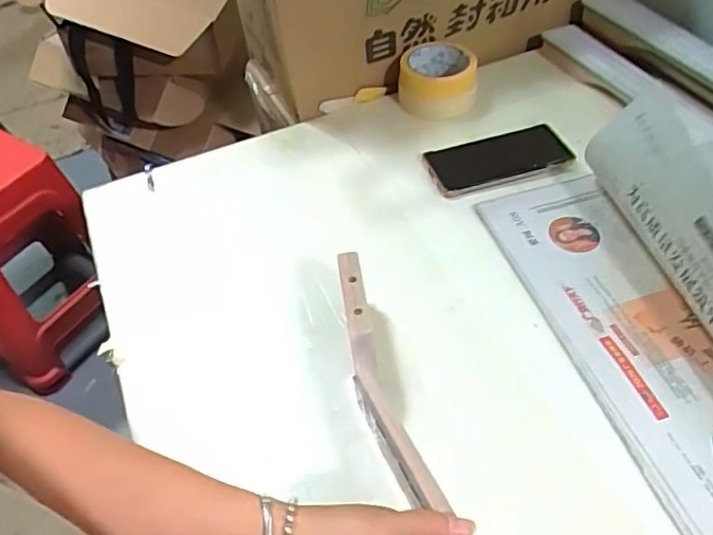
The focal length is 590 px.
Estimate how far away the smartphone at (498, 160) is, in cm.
68.0
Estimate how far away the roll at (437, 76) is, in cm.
75.7
